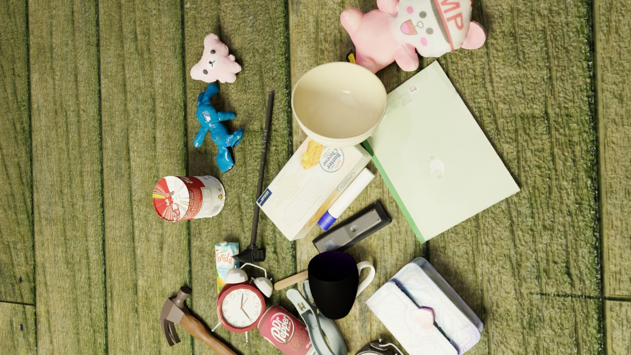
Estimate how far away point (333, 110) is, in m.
0.700
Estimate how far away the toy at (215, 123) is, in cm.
89.6
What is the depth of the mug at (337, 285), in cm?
78.8
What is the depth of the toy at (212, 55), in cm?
90.4
